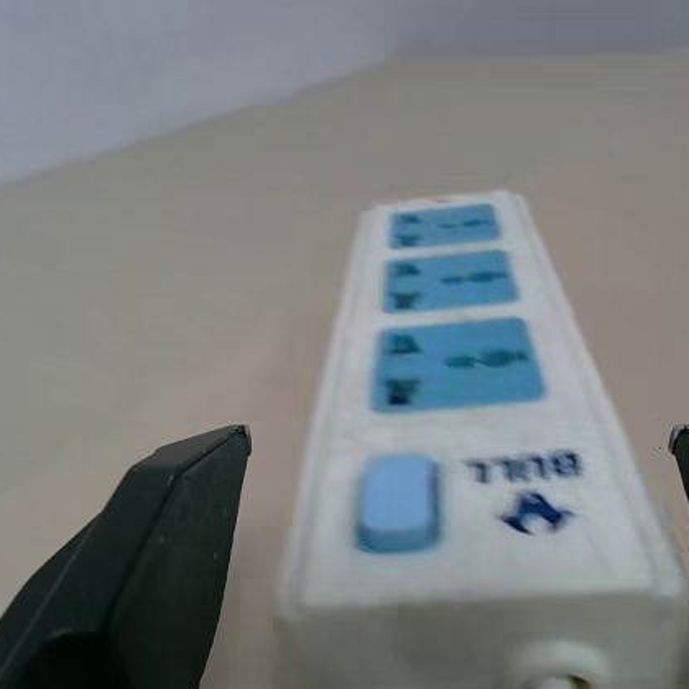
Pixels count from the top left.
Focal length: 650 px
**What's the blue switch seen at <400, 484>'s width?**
1.1 centimeters.

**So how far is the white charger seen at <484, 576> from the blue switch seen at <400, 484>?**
2.0 centimeters.

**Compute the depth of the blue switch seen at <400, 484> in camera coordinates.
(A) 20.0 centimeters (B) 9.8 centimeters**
(B) 9.8 centimeters

